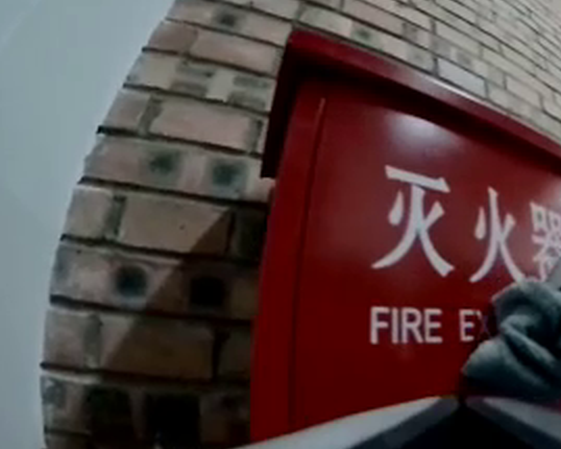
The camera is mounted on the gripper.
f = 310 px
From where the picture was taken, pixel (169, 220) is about 14.0in away.
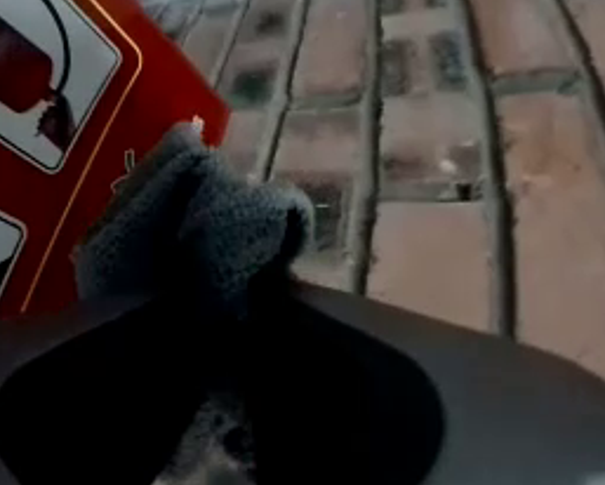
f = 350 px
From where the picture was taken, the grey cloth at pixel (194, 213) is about 4.4in away.
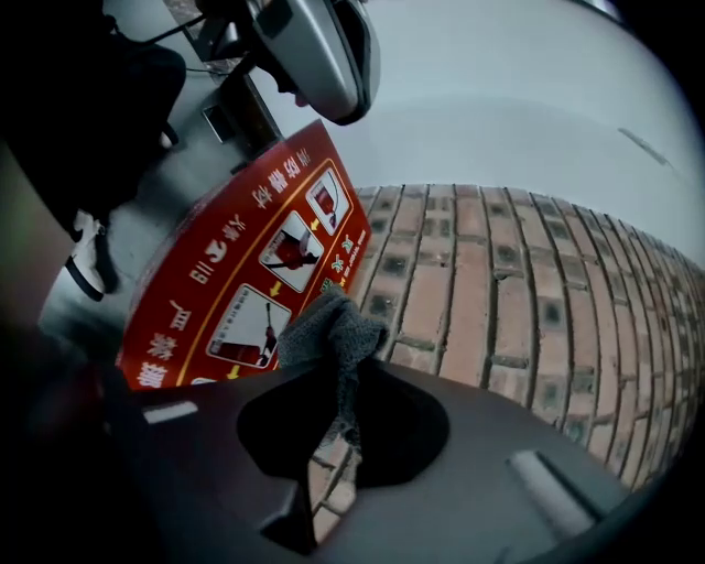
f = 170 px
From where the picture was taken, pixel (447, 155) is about 11.3in away.
